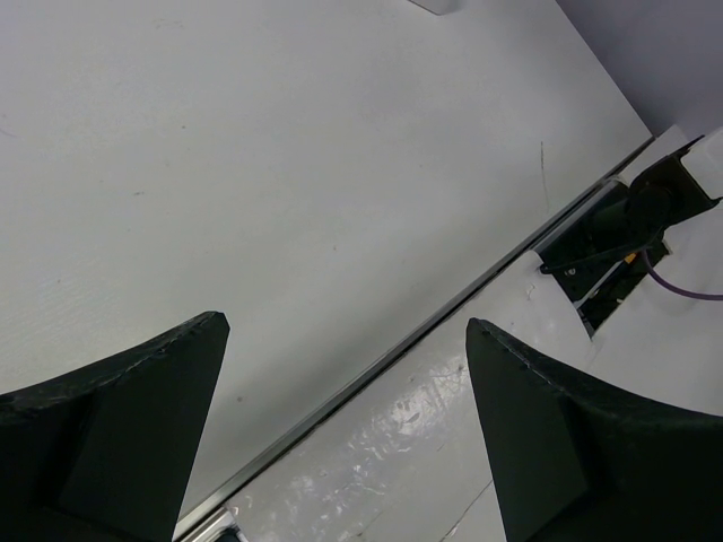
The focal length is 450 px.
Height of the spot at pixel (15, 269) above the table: 0.0cm.
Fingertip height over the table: 24.5cm.
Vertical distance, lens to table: 38.6cm.
